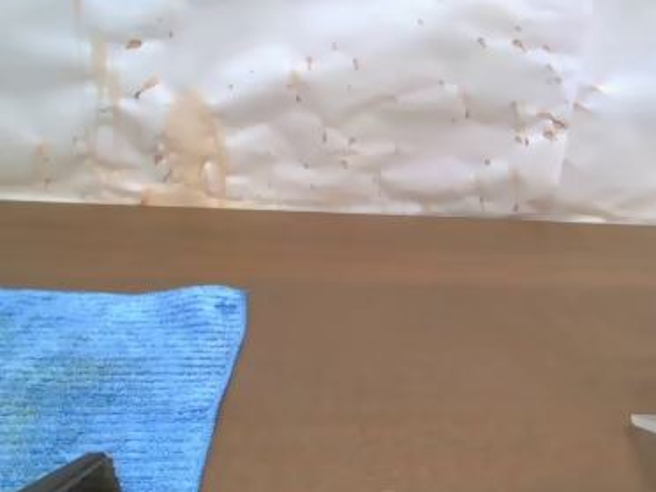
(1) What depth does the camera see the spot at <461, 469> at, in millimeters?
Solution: 303 millimeters
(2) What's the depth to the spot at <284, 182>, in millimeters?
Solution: 597 millimeters
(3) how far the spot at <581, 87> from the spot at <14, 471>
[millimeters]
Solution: 561 millimeters
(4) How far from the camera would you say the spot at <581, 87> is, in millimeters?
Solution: 562 millimeters
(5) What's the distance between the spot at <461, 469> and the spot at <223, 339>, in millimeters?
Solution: 180 millimeters
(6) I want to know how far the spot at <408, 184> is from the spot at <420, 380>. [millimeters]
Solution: 278 millimeters
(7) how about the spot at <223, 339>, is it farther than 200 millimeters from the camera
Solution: yes
